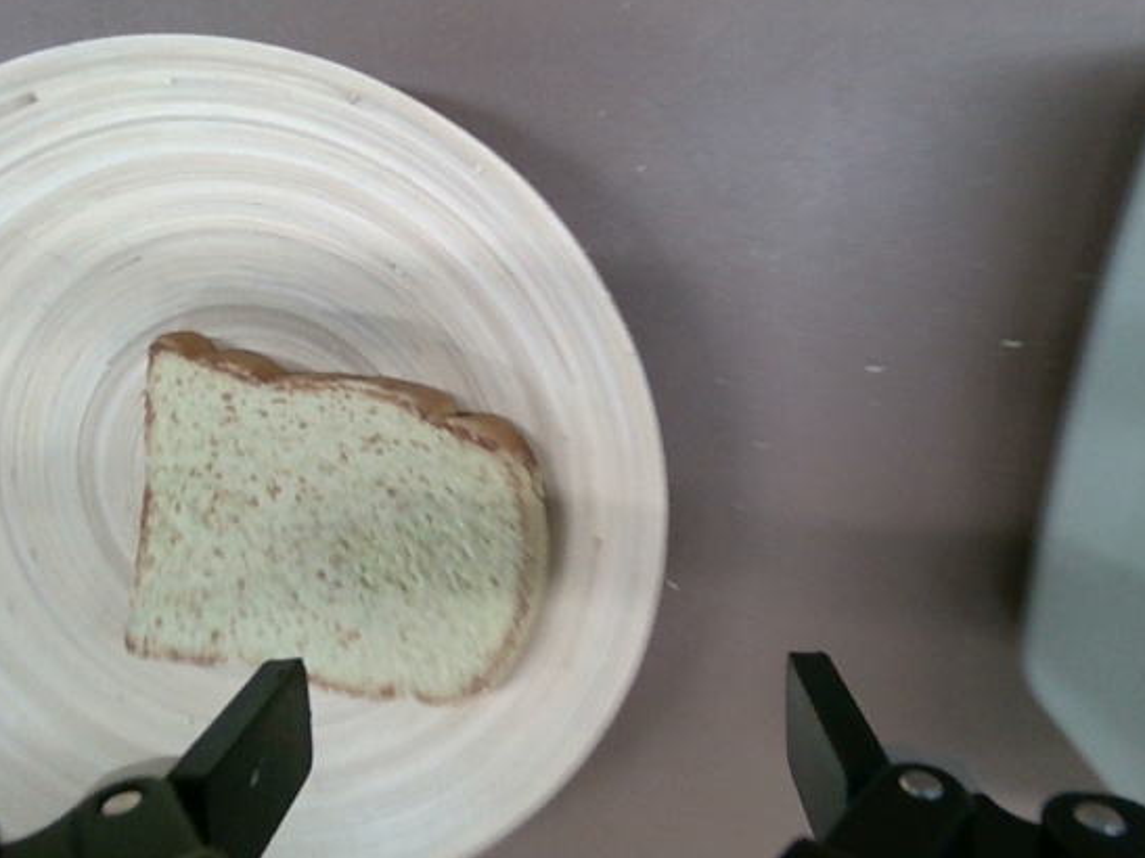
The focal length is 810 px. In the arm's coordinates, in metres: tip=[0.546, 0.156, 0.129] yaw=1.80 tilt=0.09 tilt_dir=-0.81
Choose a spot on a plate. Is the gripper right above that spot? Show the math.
Plate: pixel (532, 415)
Going straight down, the gripper lands at: (590, 504)
Offset right in the image ~ -0.019 m
Offset up in the image ~ 0.029 m
Image right, in the arm's axes = (cos(yaw), sin(yaw)) = (cos(1.80), sin(1.80)) = (-0.227, 0.974)
Image up, in the arm's axes = (-sin(yaw), cos(yaw)) = (-0.974, -0.227)
Move = offset right * image right + offset up * image up = -0.019 * (-0.227, 0.974) + 0.029 * (-0.974, -0.227) = (-0.024, -0.025) m
New position = tip + move = (0.546, 0.156) + (-0.024, -0.025) = (0.522, 0.131) m
Distance to move = sqrt((-0.024)**2 + (-0.025)**2) = 0.035 m
Lined up (within 0.02 m)? 0.035 >= 0.02, so no
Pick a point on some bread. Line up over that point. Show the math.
Bread: pixel (325, 520)
Going straight down, the gripper lands at: (590, 504)
Offset right in the image ~ -0.091 m
Offset up in the image ~ -0.007 m
Image right, in the arm's axes = (cos(yaw), sin(yaw)) = (cos(1.80), sin(1.80)) = (-0.227, 0.974)
Image up, in the arm's axes = (-sin(yaw), cos(yaw)) = (-0.974, -0.227)
Move = offset right * image right + offset up * image up = -0.091 * (-0.227, 0.974) + (-0.007) * (-0.974, -0.227) = (0.027, -0.087) m
New position = tip + move = (0.546, 0.156) + (0.027, -0.087) = (0.573, 0.069) m
Distance to move = sqrt(0.027**2 + (-0.087)**2) = 0.091 m
Lined up to begin with (within 0.02 m)? 0.091 >= 0.02, so no
